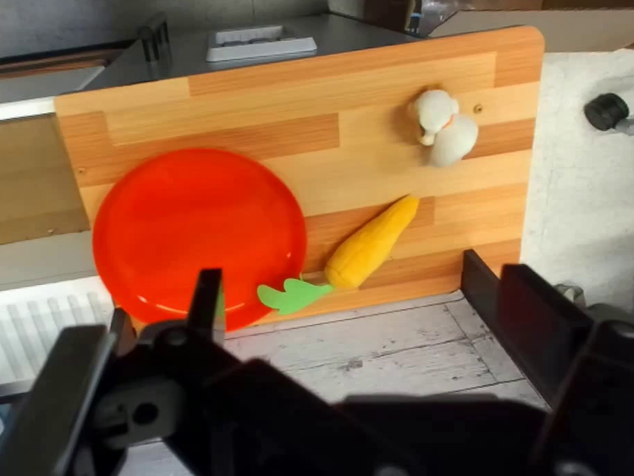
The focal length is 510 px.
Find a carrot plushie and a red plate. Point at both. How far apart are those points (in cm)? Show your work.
Carrot plushie: pixel (371, 245), depth: about 45.6 cm
Red plate: pixel (195, 214), depth: about 44.9 cm
Offset across the image: about 16.0 cm
Depth offset = 45.6 - 44.9 = 0.7 cm
Straight-line distance = sqrt(offset across the image^2 + depth offset^2) = sqrt(16.0^2 + 0.7^2) = 16.0 cm
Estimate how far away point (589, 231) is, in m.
1.187
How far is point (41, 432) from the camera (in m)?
0.080
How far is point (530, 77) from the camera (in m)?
0.423
